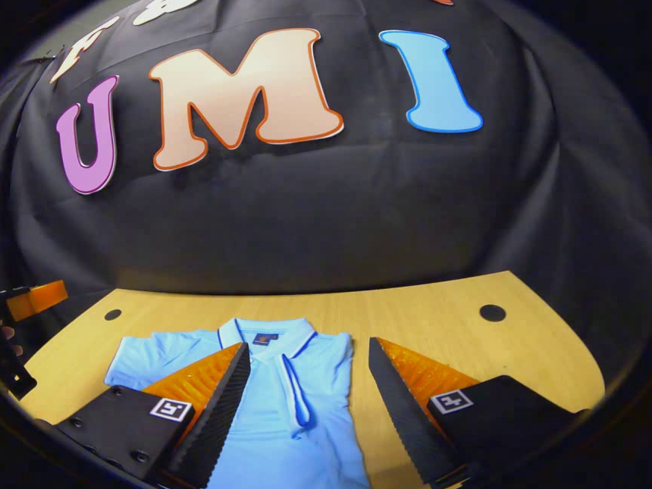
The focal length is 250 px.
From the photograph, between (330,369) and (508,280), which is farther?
(508,280)

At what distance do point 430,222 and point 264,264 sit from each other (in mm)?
342

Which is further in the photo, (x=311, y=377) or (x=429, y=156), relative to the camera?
(x=429, y=156)

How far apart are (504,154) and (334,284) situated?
501 mm

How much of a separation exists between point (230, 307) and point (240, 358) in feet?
1.31

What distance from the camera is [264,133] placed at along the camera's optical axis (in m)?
0.36

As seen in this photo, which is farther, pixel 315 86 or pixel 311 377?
pixel 315 86

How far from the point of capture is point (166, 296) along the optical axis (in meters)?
0.51

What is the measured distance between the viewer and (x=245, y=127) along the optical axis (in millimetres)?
352

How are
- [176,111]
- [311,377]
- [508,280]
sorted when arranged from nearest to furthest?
[311,377]
[176,111]
[508,280]

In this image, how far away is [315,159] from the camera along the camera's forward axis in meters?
0.39

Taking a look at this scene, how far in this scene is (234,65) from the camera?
11.66 inches

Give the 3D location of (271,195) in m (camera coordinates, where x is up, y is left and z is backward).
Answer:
(0.097, 0.095, -0.410)

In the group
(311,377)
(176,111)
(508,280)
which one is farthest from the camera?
(508,280)

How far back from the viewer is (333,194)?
1.354 feet

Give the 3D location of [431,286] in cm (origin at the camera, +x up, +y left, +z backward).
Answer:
(-10.2, -22.5, -47.4)

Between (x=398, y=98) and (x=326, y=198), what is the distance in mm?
251

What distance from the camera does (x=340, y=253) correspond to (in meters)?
0.47

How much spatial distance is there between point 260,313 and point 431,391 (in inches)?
16.71

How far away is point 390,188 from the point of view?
1.342ft

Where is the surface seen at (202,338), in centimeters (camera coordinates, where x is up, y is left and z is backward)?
(-19.4, 21.8, -36.4)

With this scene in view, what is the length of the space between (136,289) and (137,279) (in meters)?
0.06

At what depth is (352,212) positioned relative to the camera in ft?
1.40
